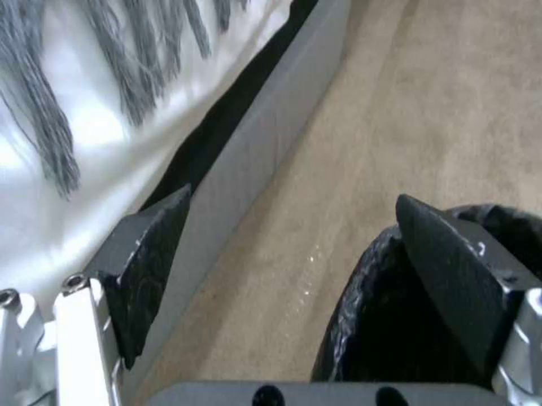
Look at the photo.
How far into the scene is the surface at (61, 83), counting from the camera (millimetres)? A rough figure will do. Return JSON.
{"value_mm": 187}
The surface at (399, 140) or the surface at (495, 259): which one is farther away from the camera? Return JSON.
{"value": "surface at (399, 140)"}
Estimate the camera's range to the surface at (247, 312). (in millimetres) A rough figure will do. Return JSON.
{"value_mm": 519}
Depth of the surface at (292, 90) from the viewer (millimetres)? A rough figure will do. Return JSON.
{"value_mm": 612}
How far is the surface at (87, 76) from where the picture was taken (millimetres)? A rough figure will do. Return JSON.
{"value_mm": 200}
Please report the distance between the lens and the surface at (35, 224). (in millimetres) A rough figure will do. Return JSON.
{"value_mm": 181}
